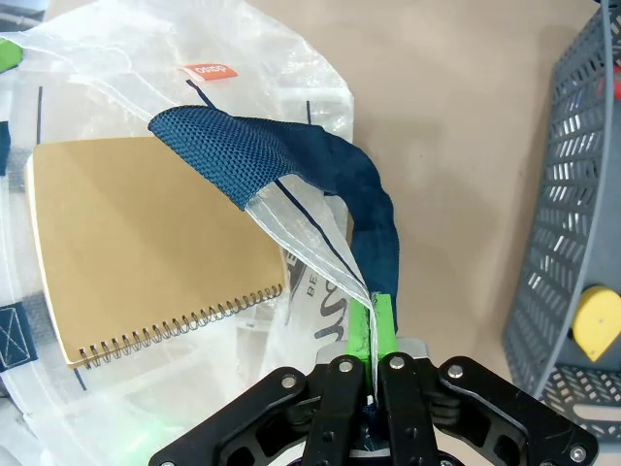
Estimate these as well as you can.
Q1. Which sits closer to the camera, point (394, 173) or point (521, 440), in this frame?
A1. Point (521, 440)

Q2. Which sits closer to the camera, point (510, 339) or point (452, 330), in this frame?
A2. Point (510, 339)

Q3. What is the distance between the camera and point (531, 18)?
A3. About 18.1 cm

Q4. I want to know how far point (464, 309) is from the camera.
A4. About 22.7 cm

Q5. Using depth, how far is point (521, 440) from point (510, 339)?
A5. About 15.6 cm

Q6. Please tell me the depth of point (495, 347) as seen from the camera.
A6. About 22.3 cm

